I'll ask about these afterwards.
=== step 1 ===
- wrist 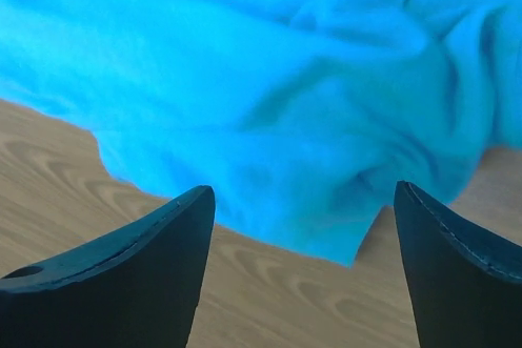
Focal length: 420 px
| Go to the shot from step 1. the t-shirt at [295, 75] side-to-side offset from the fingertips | 4 millimeters to the left. |
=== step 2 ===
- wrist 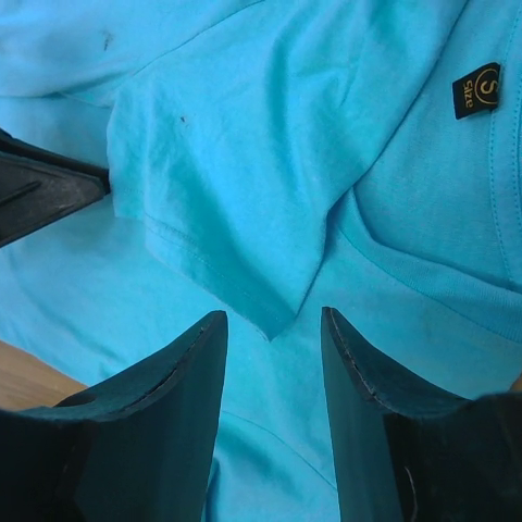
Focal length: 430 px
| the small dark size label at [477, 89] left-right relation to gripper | Right. |
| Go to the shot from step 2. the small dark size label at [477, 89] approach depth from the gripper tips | 68 millimeters. |
